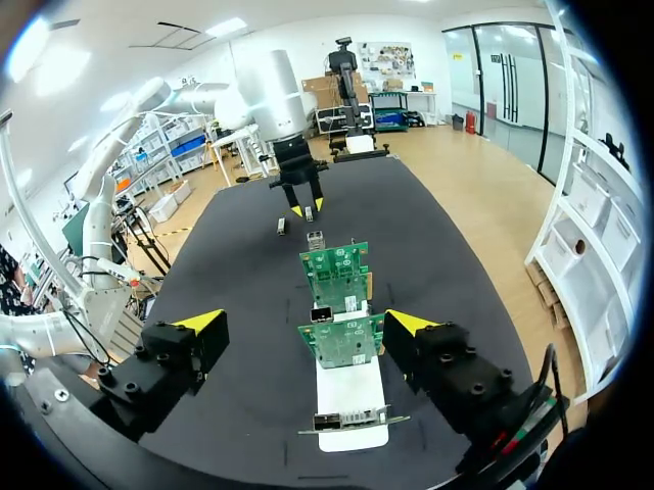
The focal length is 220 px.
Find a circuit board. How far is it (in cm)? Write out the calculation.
Location: (337, 276)
Edge pixels: (310, 285), (368, 275)
Size in pixels = √((368 - 310)² + (285 - 275)²) = 59 px
Actual size ≈ 6.4 cm
Distance from the camera = focal length · actual size / size in pixels = 220 · 6.4 / 59 = 23.9 cm
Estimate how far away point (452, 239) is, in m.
0.355
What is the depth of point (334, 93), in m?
2.649
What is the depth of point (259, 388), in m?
0.231
